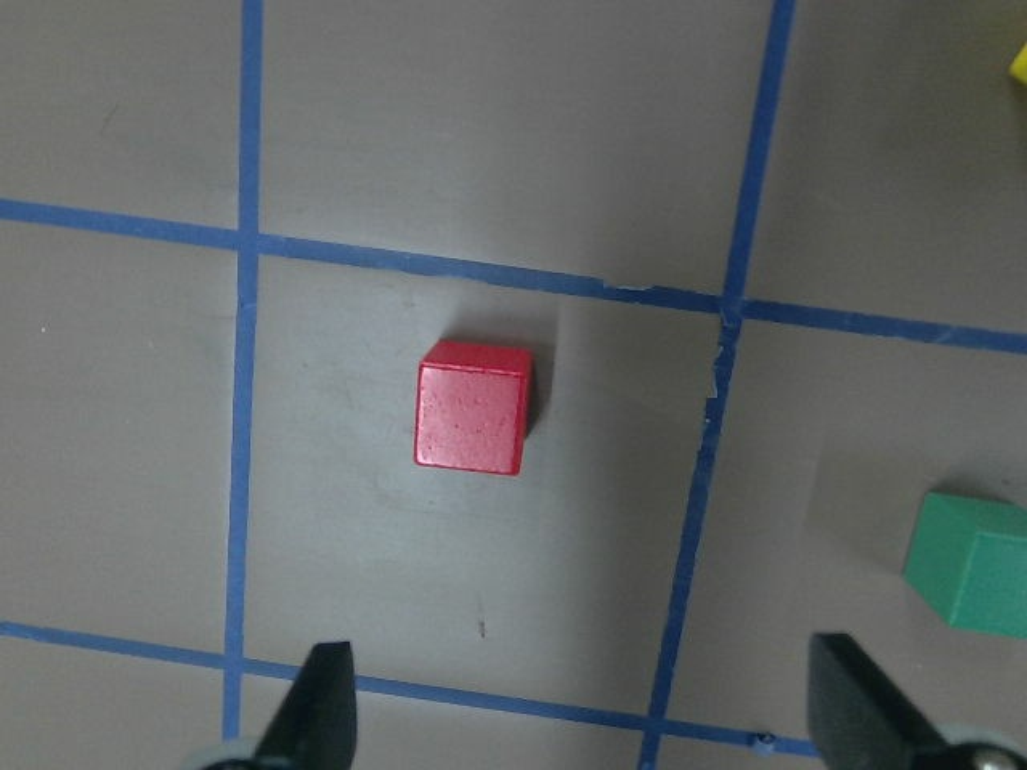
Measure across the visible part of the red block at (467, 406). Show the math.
Physical size ≈ 4.9 cm
Edge pixels: (417, 401), (526, 412)
Apparent size = √((526 − 417)² + (412 − 401)²) = 110 px
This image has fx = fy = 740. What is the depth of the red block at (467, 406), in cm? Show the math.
Depth = focal length × physical size / apparent size = 740 × 4.9 / 110 = 33.0 cm
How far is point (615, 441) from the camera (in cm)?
38.0
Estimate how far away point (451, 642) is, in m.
0.41
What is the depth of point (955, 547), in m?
0.34
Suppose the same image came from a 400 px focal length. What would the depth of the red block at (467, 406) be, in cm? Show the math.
Depth = focal length × physical size / apparent size = 400 × 4.9 / 110 = 17.8 cm
